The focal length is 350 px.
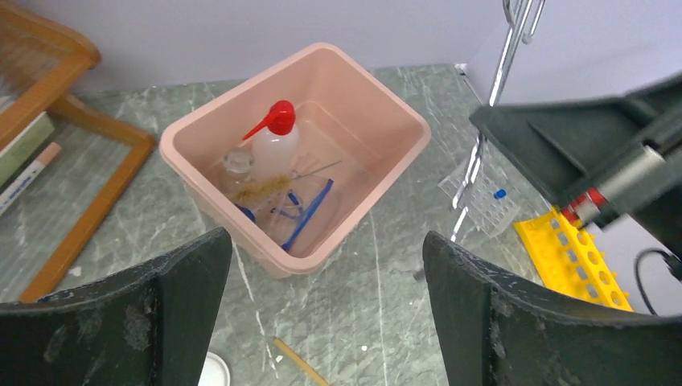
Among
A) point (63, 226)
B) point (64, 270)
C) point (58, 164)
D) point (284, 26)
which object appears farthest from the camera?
point (284, 26)

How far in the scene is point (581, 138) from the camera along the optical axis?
0.194 m

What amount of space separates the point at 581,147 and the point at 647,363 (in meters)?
0.184

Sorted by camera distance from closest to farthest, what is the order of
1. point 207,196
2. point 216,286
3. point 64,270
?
point 216,286 < point 207,196 < point 64,270

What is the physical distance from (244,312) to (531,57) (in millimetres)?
732

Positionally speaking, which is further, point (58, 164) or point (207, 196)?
point (58, 164)

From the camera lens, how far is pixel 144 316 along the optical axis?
8.3cm

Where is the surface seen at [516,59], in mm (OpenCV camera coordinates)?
(382, -294, 745)

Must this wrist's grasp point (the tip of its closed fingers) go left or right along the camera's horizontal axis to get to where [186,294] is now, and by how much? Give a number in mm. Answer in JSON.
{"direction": "left", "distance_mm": 41}

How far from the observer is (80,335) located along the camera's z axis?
63 millimetres

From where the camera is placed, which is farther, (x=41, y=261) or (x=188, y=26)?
(x=188, y=26)

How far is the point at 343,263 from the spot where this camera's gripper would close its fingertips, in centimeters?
36.6

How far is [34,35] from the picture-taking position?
1.148 ft

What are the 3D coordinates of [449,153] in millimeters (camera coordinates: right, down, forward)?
(216, -82, 681)

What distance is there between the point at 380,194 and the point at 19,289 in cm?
41.2

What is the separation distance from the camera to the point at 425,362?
1.553 ft

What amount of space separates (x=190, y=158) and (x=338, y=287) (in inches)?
10.12

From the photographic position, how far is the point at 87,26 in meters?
0.437

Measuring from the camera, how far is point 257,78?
0.430m

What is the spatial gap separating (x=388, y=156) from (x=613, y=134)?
1.198 feet

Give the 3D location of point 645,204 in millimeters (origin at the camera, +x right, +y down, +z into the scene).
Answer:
(141, 4, 159)

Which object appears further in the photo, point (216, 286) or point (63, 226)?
point (63, 226)

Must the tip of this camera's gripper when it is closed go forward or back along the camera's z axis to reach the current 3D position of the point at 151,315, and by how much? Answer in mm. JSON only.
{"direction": "back", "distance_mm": 63}

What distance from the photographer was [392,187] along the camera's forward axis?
59.6cm

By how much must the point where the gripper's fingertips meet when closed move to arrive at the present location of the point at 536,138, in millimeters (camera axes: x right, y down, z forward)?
(125, -52, 59)

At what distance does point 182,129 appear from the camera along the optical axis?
0.364 metres

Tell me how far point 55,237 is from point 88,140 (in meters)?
0.142
